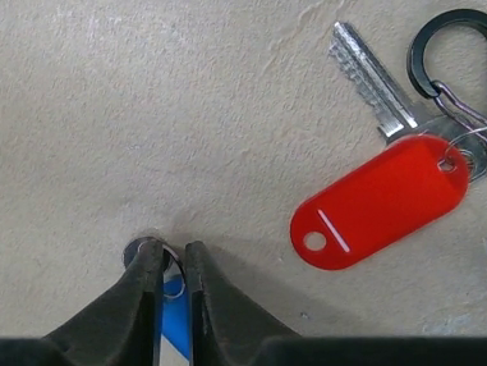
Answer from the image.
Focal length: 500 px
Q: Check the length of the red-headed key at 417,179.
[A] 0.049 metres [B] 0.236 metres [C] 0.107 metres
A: [A]
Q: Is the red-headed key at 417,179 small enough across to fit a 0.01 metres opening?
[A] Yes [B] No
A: [B]
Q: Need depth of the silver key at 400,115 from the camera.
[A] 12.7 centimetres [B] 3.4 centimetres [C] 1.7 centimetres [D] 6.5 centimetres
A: [A]
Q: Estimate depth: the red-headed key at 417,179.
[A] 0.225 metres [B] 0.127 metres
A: [B]
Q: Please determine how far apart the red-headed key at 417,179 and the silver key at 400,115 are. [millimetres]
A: 17 millimetres
